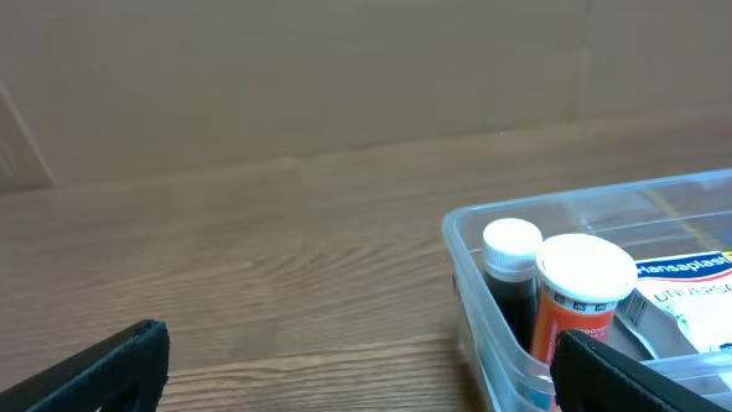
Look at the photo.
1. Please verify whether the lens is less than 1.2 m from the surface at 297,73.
yes
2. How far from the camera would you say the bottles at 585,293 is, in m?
approx. 0.139 m
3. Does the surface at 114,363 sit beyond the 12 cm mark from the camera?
no
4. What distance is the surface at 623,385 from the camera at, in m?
approx. 0.072 m
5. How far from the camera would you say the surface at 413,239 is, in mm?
approx. 408 mm
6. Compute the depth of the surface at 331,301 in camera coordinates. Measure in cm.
approx. 34.4 cm
